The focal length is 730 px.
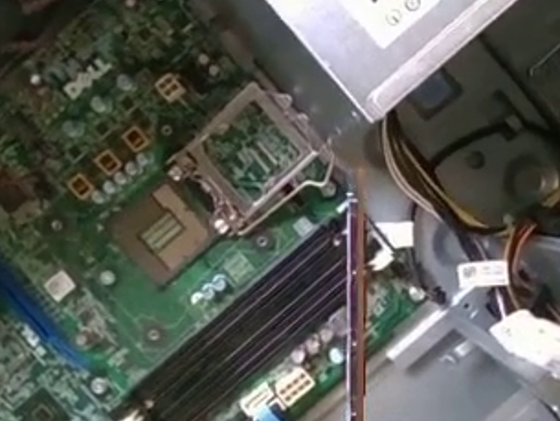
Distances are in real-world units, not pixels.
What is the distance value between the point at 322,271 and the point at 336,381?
0.202 ft

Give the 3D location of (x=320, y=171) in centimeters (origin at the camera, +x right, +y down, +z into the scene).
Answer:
(2.0, -1.9, 36.3)

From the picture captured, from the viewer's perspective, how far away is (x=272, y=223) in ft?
1.23

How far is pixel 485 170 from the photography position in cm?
38.6

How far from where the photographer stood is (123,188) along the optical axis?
37.3 centimetres

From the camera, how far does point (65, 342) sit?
1.221 ft

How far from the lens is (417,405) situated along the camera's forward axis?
0.40m

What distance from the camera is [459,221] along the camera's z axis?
37.6 centimetres

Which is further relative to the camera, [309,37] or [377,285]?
[377,285]

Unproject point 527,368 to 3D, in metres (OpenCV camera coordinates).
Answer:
(0.092, 0.058, 0.264)

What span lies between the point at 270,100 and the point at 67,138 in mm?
108

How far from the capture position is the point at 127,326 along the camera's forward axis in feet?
1.23

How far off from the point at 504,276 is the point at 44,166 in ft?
0.78

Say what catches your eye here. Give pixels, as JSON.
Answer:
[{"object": "ram", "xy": [351, 339]}]

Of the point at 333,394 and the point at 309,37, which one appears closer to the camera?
the point at 309,37

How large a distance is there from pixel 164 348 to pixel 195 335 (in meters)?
0.02

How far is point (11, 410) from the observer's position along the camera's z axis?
0.38 metres

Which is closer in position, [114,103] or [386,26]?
[386,26]
